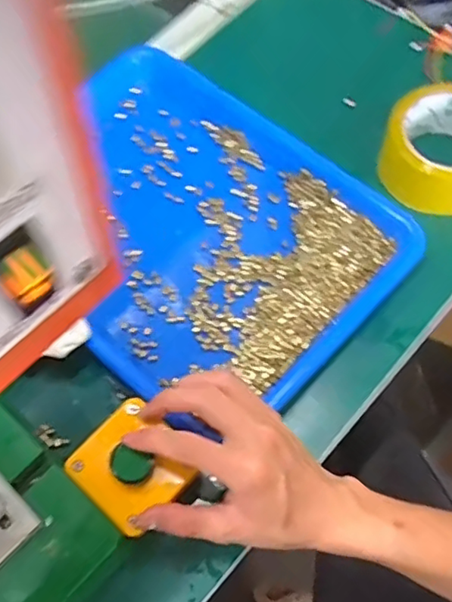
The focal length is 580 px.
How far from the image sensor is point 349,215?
1.661ft

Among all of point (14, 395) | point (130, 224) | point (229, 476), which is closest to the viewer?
point (229, 476)

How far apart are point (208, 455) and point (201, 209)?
0.244 metres

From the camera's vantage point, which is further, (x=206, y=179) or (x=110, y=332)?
(x=206, y=179)

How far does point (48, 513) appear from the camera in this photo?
350 millimetres

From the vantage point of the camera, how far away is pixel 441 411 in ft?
3.550

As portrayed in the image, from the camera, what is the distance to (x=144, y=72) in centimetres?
57.2

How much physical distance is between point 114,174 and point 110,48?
11.68 inches

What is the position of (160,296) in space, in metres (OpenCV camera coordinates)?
(-0.055, -0.004, 0.478)

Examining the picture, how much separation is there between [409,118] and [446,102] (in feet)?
0.118

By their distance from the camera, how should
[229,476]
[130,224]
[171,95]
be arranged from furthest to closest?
1. [171,95]
2. [130,224]
3. [229,476]

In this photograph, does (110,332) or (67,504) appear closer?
(67,504)

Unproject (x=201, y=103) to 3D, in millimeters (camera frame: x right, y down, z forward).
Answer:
(-24, -185, 564)

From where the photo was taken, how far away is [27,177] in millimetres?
114

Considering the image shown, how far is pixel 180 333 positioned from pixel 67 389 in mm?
105

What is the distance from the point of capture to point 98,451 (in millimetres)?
377

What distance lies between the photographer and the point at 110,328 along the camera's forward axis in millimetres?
469

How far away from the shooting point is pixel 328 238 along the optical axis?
1.646 feet

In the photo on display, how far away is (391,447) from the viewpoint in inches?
24.65

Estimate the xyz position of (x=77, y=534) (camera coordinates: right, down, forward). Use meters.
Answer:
(-0.093, 0.146, 0.350)

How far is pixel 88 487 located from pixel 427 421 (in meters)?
0.872

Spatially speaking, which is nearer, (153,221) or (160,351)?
(160,351)

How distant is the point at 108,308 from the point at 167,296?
50mm
